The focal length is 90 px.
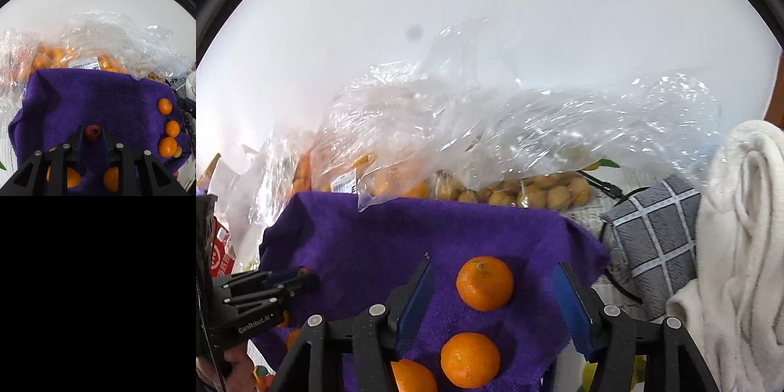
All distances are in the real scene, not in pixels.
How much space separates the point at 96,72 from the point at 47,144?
5.30 inches

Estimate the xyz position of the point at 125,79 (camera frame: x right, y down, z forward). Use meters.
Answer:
(0.053, -0.035, 0.171)

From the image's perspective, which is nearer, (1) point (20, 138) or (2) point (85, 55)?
(1) point (20, 138)

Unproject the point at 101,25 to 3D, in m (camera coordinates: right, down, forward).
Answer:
(0.010, -0.149, 0.149)

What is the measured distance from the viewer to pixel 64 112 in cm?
13.4

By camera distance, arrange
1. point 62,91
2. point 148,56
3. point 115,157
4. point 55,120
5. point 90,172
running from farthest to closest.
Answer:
point 148,56, point 62,91, point 55,120, point 90,172, point 115,157

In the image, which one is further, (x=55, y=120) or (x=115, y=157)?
(x=55, y=120)

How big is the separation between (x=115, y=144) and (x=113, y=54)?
0.539ft

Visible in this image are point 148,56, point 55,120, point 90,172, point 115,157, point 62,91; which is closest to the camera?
point 115,157

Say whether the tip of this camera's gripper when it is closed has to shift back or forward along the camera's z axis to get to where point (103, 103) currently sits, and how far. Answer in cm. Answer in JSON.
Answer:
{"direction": "forward", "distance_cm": 3.2}

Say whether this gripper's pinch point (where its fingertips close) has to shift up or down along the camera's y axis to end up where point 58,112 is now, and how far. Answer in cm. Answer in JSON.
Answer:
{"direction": "up", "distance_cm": 2.2}

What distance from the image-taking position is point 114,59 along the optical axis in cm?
17.5

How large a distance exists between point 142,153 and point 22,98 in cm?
15.9

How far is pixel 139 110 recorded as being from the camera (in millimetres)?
173

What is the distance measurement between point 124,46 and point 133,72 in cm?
6.4

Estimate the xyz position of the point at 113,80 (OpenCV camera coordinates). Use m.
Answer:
(0.029, -0.032, 0.166)

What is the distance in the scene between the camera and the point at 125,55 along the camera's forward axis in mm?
179

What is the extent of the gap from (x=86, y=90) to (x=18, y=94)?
4.50 inches

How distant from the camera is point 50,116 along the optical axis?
125mm

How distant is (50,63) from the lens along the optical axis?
14.1cm

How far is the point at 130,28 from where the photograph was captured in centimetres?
15.2

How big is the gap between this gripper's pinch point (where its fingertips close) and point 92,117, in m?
0.019

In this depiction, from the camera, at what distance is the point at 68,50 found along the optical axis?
0.470 feet

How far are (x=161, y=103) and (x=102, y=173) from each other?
18.8 centimetres

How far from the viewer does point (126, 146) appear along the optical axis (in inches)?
2.84

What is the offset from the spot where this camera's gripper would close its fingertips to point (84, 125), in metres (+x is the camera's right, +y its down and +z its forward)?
(-0.012, -0.004, 0.003)

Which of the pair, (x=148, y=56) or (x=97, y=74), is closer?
(x=97, y=74)
